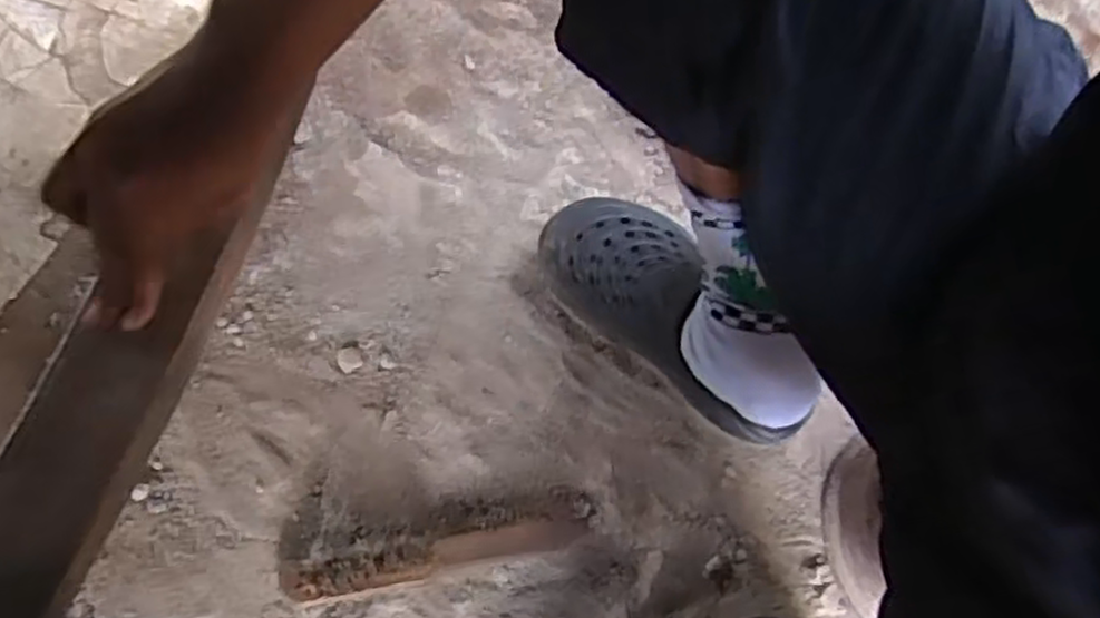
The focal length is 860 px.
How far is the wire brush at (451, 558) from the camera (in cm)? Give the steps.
Edges: (280, 587), (589, 528)
Real span parallel to the image plane ≈ 24.5 cm
Span in pixels = √((589 - 280)² + (587 - 528)²) = 315 px
Distance = focal length × real span / span in pixels = 860 × 24.5 / 315 = 66.9 cm
